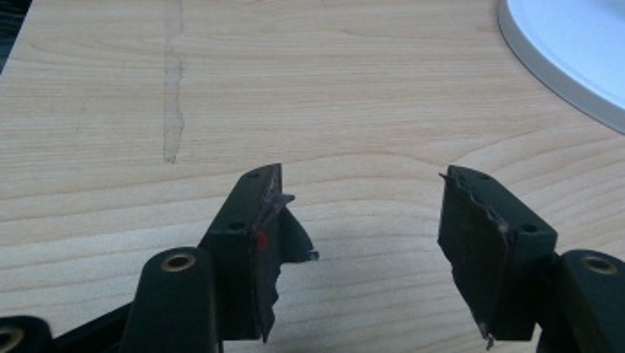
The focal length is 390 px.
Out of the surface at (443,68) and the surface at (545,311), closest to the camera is the surface at (545,311).
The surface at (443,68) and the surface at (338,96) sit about 6.8 centimetres from each other.
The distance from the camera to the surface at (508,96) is 20.9 centimetres.
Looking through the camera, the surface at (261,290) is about 7.9 centimetres away.
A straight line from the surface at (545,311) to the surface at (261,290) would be 5.6 centimetres long.
